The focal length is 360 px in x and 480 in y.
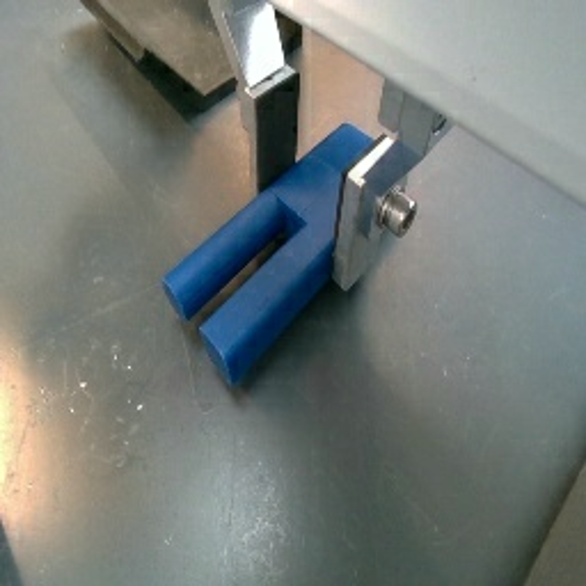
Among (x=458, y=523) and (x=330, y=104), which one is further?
(x=330, y=104)

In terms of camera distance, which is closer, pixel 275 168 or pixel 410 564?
pixel 410 564

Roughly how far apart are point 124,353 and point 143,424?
0.080 ft

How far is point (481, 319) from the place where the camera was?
0.464ft

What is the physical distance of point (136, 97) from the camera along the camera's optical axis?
0.689 ft

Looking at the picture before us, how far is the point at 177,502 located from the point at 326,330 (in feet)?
0.23

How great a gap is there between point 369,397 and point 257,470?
4.4cm

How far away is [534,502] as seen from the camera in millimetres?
113

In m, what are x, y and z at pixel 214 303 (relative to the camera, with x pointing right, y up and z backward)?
(-0.029, -0.002, -0.147)

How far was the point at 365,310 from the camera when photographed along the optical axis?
0.14 meters

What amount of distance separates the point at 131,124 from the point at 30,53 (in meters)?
0.10

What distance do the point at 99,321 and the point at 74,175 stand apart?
74 millimetres

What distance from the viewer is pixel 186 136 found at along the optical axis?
7.63 inches

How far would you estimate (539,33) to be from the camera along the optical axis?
0.05m

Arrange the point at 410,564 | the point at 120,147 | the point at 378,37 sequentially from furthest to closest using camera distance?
the point at 120,147, the point at 410,564, the point at 378,37

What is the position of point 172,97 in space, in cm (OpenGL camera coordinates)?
(-6.6, 8.7, -20.9)

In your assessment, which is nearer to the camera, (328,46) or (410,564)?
(410,564)

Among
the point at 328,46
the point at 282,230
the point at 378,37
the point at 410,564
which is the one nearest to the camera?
the point at 378,37

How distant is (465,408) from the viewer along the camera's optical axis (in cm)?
12.6

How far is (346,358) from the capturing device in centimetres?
13.6

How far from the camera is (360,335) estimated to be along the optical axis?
0.458 ft

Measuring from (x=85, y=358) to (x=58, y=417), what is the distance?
1.8 centimetres

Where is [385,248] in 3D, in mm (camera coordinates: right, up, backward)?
(44, 15, -157)
